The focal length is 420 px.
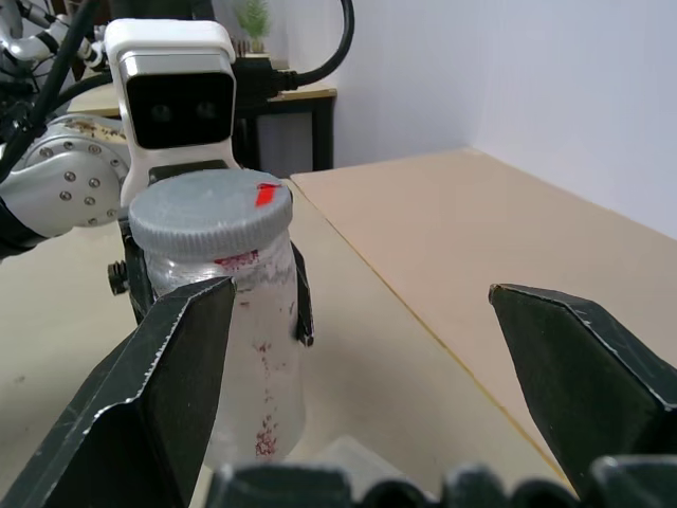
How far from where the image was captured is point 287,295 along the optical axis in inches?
5.67

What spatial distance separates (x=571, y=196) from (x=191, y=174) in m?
0.674

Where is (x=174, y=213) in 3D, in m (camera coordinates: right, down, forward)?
(-0.048, -0.012, 0.126)

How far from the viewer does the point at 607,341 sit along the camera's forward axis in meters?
0.066

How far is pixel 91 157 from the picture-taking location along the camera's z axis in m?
0.210

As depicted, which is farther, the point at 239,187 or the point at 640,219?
the point at 640,219

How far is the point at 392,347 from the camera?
368mm

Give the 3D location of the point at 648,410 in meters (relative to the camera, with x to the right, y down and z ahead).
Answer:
(0.045, 0.022, 0.058)

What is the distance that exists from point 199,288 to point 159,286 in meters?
0.054

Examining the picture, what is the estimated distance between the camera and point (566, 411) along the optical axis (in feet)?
0.244

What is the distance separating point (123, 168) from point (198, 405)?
7.17 inches

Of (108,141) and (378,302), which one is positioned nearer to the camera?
(108,141)

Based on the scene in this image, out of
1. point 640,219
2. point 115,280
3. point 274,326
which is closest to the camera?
point 274,326

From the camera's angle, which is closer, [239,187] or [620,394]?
[620,394]

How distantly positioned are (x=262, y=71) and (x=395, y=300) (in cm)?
29.5

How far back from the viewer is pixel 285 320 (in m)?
0.145

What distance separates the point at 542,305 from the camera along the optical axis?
8.1 cm

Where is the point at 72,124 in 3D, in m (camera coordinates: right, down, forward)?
(-0.132, -0.065, 0.211)

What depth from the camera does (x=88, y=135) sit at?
0.210 meters

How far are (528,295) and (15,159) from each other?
21.3 cm

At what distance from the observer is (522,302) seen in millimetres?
89

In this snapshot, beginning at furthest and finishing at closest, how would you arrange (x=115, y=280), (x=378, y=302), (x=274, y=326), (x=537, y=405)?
1. (x=378, y=302)
2. (x=115, y=280)
3. (x=274, y=326)
4. (x=537, y=405)

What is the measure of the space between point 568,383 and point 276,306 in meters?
0.089
